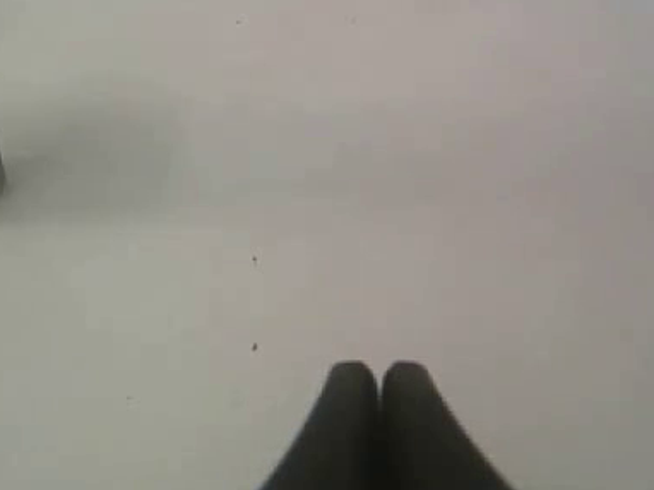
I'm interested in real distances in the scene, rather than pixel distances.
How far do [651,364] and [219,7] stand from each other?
0.456 metres

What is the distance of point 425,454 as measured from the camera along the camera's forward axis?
0.292ft

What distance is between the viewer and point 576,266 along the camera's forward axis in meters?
0.396

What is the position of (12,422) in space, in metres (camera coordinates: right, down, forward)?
(-0.121, 0.068, 0.334)

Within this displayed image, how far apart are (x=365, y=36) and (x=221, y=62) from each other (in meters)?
0.109

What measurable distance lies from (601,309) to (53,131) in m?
0.335

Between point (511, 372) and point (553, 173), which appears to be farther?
point (553, 173)

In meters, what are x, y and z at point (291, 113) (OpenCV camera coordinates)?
(-0.022, -0.082, 0.526)

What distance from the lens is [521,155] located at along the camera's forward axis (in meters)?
0.477

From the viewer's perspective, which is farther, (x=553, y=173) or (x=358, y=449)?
(x=553, y=173)

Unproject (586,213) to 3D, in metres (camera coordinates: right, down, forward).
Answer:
(0.133, -0.016, 0.430)

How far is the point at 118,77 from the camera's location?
0.572 metres

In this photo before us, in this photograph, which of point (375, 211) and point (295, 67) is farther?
point (295, 67)

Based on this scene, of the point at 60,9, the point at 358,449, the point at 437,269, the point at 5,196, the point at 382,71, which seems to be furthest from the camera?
the point at 60,9

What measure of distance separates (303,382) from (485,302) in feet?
0.305

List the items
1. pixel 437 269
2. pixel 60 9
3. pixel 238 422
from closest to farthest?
pixel 238 422 < pixel 437 269 < pixel 60 9

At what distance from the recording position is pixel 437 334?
363mm

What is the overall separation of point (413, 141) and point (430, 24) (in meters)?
0.173

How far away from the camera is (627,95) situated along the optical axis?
53.2 cm

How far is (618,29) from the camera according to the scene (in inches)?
24.15

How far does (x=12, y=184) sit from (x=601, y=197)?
1.042ft

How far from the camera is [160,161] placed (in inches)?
19.05

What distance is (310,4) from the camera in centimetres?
67.0
